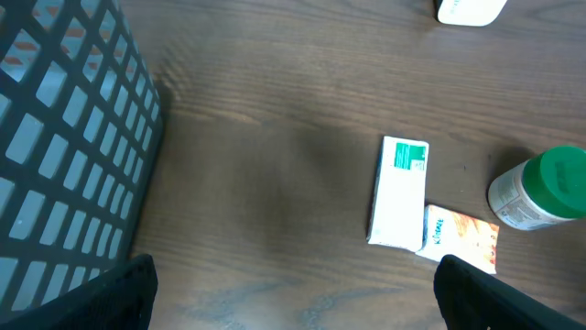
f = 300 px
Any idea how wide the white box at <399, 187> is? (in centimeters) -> approximately 5.2 cm
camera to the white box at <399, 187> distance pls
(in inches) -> approximately 12.6 in
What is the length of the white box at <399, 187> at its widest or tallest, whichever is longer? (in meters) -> approximately 0.121 m
